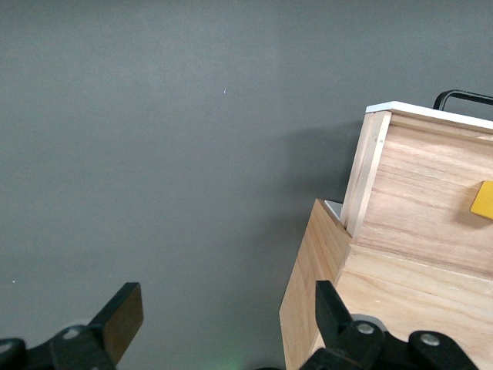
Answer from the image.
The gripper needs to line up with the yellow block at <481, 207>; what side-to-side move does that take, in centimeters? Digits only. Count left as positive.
-34.0
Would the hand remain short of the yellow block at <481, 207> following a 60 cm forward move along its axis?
No.
